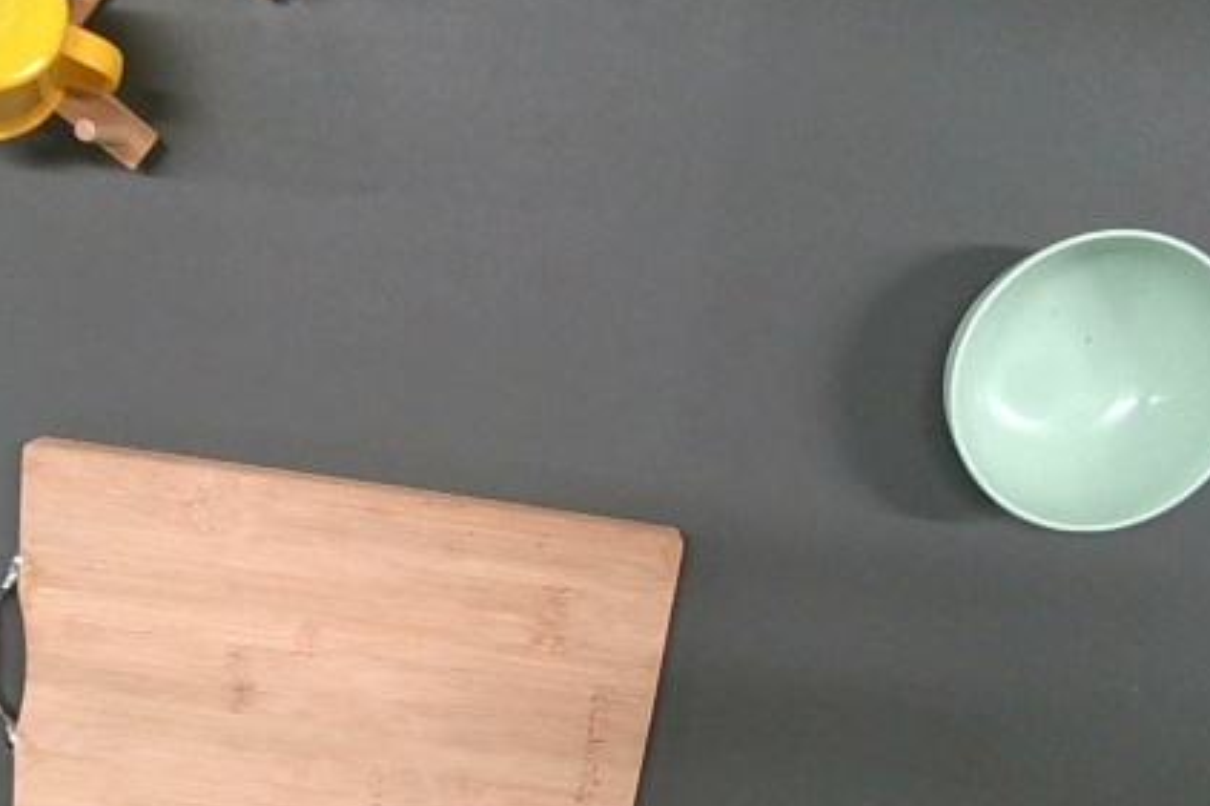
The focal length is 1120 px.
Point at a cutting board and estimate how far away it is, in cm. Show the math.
Position in the image: (313, 692)
Edges: (27, 649), (646, 739)
Size in the image = √((646 - 27)² + (739 - 649)²) = 626 px
True size ≈ 32.3 cm
Depth = focal length · true size / size in the image = 1120 · 32.3 / 626 = 57.8 cm
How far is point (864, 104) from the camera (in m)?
0.507
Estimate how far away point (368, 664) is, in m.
0.567
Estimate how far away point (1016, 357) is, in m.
0.528
